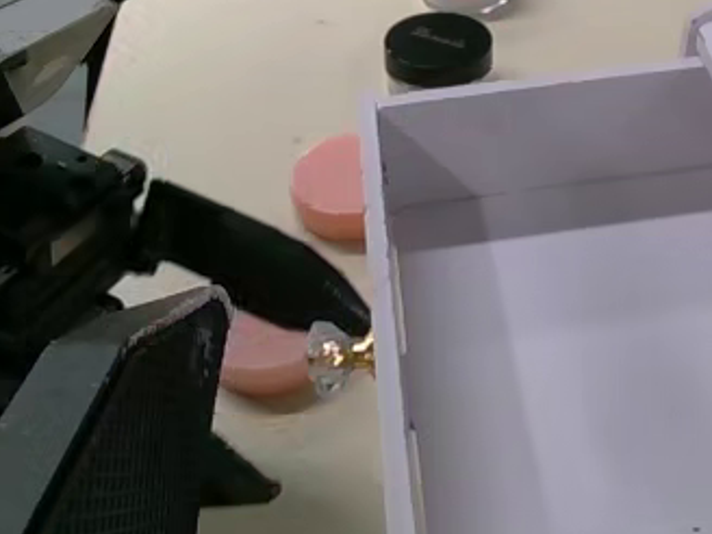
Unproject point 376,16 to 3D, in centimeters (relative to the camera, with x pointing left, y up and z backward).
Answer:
(-1.2, 14.3, -48.4)

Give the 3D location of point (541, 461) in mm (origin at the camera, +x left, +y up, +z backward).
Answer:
(-44, -45, -199)

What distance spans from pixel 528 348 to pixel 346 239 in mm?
155

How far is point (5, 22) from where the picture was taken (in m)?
0.17

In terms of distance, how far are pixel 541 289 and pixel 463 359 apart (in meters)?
0.03

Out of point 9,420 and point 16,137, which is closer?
point 9,420

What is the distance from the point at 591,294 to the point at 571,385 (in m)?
0.03

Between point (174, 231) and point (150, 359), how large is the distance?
0.17m

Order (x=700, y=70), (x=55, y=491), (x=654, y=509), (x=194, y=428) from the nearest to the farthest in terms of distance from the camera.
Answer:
(x=55, y=491) → (x=194, y=428) → (x=654, y=509) → (x=700, y=70)

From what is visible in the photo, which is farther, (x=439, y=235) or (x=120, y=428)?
(x=439, y=235)

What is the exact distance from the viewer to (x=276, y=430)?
306mm

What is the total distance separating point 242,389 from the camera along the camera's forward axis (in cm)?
31.3

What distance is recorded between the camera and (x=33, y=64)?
0.569 feet

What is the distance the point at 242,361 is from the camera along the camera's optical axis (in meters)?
0.31

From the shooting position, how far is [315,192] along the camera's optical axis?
36.6cm

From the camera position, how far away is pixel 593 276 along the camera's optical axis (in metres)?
0.23

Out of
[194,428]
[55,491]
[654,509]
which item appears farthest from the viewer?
[654,509]

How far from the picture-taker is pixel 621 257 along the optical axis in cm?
23.6

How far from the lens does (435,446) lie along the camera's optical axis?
0.21m

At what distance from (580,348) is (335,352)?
2.54 inches

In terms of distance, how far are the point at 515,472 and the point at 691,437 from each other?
0.141 ft

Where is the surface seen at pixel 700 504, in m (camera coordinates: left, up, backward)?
(-0.077, -0.053, -0.187)

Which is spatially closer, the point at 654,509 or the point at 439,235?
the point at 654,509
